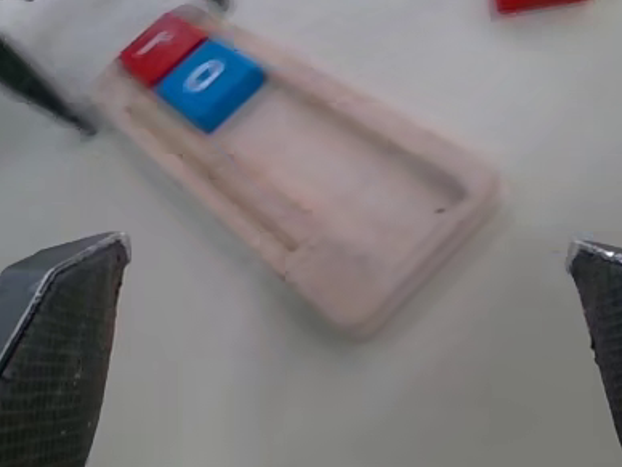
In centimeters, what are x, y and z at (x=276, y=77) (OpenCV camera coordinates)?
(-1.2, -5.5, 22.4)

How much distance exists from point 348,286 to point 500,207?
45mm

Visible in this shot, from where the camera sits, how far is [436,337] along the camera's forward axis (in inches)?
6.14

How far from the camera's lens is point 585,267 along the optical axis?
0.10 meters

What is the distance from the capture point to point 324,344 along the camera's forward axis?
165 millimetres

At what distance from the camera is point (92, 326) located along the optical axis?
8.4 cm

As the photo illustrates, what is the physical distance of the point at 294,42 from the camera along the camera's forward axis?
0.23 meters

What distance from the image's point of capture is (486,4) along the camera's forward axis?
207 millimetres

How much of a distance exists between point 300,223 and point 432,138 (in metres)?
0.05

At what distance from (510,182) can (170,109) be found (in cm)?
12.6

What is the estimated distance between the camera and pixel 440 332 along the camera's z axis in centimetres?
15.6

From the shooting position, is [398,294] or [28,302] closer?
[28,302]

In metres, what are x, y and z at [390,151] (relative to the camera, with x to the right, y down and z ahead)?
(0.023, -0.024, 0.189)

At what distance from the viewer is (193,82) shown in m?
0.23

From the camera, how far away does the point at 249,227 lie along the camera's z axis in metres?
0.19

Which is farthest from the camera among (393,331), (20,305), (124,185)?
(124,185)

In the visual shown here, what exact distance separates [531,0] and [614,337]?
0.14 m

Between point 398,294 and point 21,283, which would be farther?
point 398,294

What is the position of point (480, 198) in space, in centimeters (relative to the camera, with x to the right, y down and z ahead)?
(4.5, -0.9, 17.1)

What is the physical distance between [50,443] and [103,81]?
0.21 metres

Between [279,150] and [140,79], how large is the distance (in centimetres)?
7.5

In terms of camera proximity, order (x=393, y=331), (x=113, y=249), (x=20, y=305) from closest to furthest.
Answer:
(x=20, y=305)
(x=113, y=249)
(x=393, y=331)
